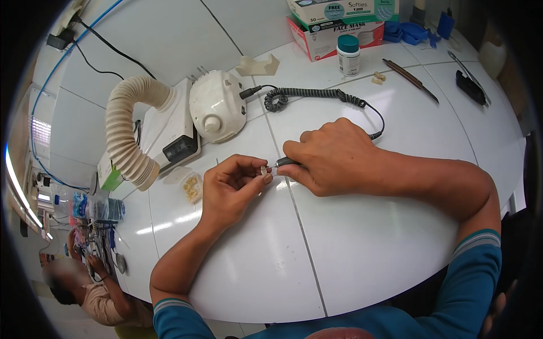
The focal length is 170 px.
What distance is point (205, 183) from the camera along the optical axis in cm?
24.6

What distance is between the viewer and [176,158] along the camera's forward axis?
33.5 cm

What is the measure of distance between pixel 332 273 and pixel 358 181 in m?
0.156

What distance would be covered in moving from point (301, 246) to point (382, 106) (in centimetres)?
84.1

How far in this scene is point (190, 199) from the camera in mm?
338

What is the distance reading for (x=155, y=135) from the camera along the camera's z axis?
34.0 centimetres

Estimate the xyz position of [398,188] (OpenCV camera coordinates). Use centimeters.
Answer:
(15.5, 1.5, 17.1)

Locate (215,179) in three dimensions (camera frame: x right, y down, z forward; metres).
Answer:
(-0.083, 0.007, 0.244)

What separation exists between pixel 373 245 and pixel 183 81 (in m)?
0.533

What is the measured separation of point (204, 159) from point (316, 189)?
0.253m

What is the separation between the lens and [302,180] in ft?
0.788

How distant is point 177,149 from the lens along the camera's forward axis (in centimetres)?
31.6

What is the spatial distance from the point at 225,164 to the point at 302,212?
0.461 feet

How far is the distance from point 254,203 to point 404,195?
235 millimetres

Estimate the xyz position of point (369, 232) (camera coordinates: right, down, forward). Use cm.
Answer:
(14.9, 8.8, 22.5)

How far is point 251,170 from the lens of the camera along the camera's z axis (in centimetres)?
28.4

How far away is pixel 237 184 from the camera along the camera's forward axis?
11.57 inches

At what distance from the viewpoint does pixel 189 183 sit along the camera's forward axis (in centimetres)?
34.8
